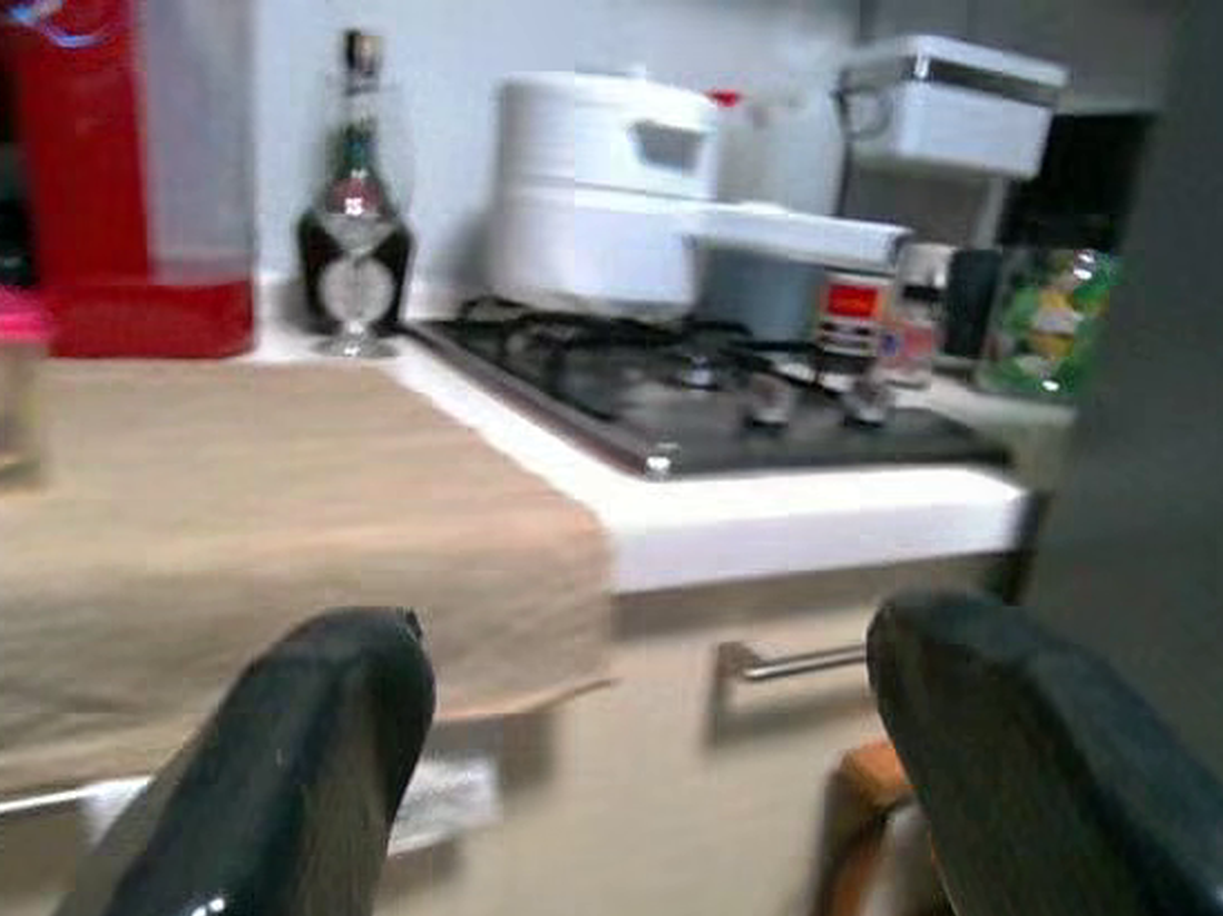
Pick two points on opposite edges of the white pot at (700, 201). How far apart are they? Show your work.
Real size ≈ 15.6 cm
Edge pixels: (691, 304), (710, 102)
Apparent size = √((710 − 691)² + (304 − 102)²) = 203 px
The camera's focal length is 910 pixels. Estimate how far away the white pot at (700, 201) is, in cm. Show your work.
Depth = focal length × real size ÷ apparent size = 910 × 15.6 ÷ 203 = 69.9 cm
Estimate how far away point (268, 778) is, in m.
0.06
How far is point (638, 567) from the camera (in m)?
0.41
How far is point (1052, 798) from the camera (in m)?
0.07
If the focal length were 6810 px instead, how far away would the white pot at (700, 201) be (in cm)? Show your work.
Depth = focal length × real size ÷ apparent size = 6810 × 15.6 ÷ 203 = 523.3 cm
